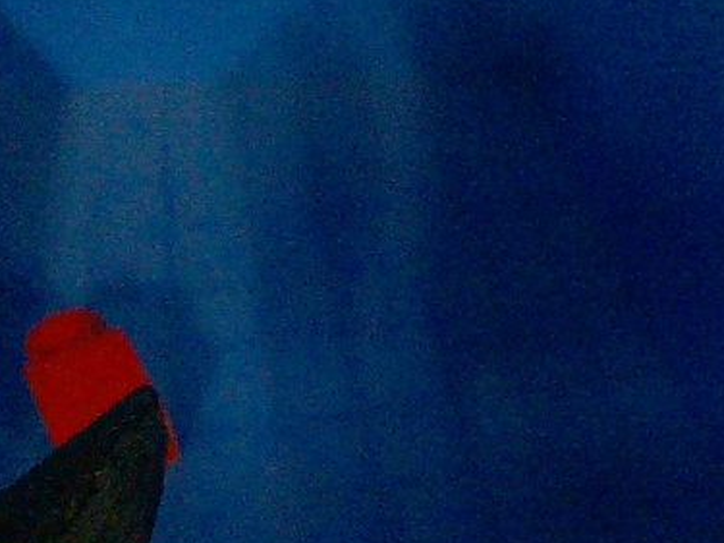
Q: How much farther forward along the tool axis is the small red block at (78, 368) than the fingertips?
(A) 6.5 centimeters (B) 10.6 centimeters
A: (B)
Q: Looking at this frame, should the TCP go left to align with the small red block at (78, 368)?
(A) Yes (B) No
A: (A)
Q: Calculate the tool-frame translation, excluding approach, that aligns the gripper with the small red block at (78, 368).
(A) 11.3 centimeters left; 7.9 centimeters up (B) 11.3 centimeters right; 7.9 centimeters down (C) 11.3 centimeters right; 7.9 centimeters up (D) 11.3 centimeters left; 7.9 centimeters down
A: (D)
